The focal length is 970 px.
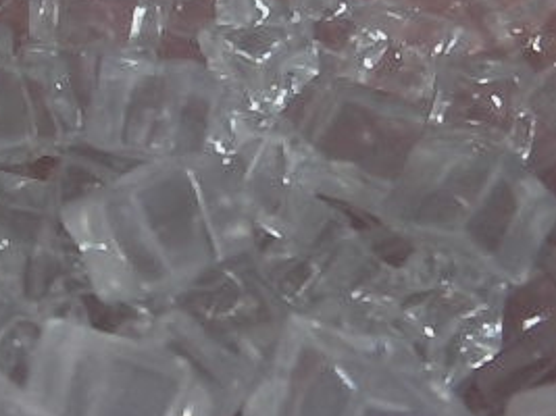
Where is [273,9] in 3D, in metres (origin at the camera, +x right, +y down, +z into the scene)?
(-0.001, -0.043, 0.207)

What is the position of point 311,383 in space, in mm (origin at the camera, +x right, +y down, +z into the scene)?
(5, 27, 154)

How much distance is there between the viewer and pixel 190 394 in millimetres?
148

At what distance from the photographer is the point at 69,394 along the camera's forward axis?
0.472 ft

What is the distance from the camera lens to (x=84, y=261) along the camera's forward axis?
0.174 metres

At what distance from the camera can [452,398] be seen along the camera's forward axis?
153 millimetres

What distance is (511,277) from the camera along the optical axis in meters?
0.177

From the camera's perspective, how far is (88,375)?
14.5 cm

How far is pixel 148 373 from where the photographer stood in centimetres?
14.6

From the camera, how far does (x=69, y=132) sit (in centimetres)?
18.9

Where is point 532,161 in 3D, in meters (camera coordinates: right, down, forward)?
(0.049, -0.009, 0.193)

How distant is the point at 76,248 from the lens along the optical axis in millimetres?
176
